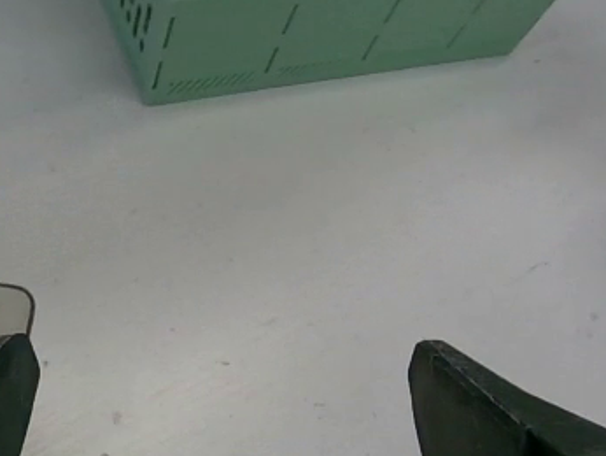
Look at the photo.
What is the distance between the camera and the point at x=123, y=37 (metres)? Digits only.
0.442
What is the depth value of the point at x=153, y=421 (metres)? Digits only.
0.339
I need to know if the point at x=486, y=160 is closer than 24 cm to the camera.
No
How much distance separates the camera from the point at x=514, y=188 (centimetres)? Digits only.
51.7
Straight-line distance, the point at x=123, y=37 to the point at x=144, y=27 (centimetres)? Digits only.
4.1
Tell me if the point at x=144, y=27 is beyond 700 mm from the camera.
No
